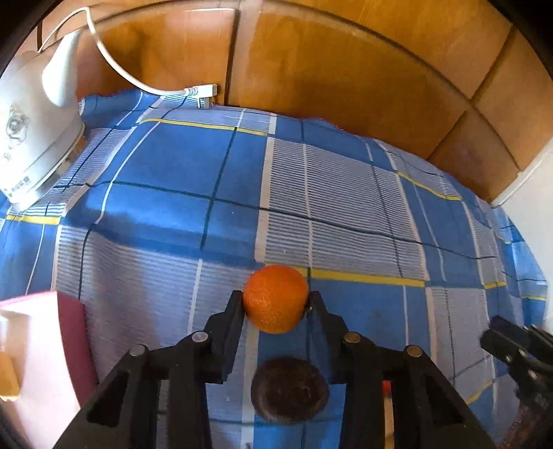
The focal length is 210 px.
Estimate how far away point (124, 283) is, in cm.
11.4
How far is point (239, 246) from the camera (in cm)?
14.9
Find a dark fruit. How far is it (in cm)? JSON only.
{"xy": [289, 389], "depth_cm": 9.4}
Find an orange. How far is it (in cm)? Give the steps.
Location: (275, 299)
Edges: (243, 292), (306, 305)
Size in pixels = sqrt((306 - 243)^2 + (305 - 292)^2) = 64 px
True size: about 3.4 cm
Depth = focal length * true size / size in pixels = 210 * 3.4 / 64 = 11.2 cm
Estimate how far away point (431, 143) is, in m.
0.29
